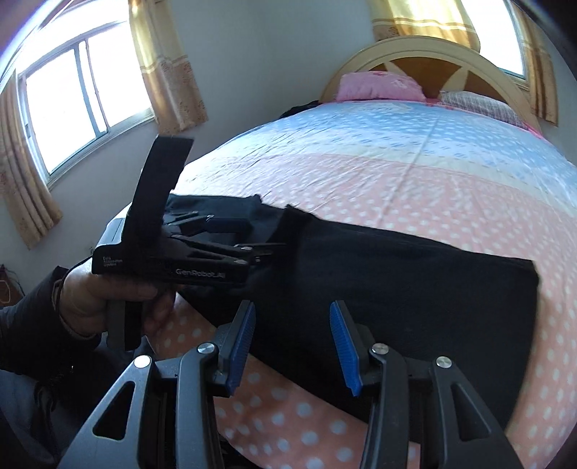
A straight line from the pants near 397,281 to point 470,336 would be 7.2 centimeters long.
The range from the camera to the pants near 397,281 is 15.5 centimeters.
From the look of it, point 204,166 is 60.5 centimeters from the camera.
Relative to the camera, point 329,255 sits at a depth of 19.3 centimeters.
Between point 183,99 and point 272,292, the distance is 157.9 centimeters.
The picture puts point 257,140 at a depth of 70.1 centimeters.
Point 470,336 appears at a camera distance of 10.4 centimeters.
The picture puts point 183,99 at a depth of 112.4 centimeters.
